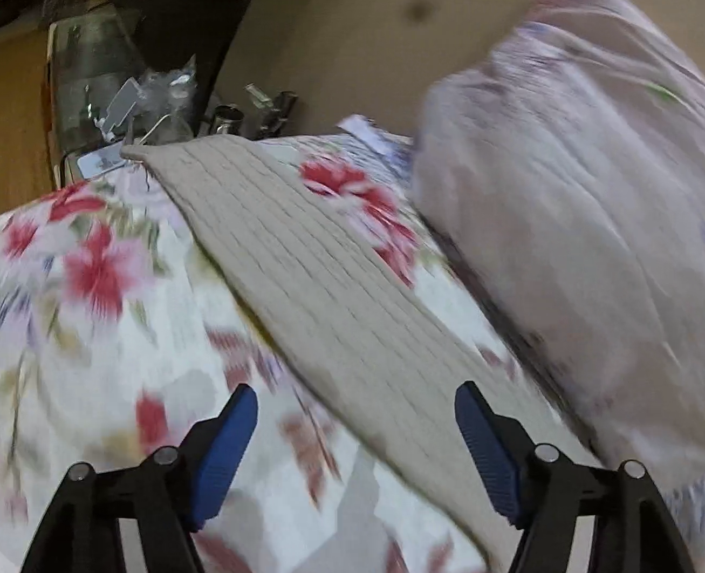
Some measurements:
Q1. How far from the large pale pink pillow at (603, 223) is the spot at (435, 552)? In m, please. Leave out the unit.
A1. 0.238

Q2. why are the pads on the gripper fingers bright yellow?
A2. They aren't yellow, the gripper pads are blue.

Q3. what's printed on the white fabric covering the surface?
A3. flowers and leaves

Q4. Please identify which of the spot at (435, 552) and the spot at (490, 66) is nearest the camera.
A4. spot at (435, 552)

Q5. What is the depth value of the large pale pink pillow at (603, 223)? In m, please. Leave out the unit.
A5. 0.177

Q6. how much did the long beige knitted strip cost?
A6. can't tell from the photo

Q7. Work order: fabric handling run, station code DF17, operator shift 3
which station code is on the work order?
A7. DF17

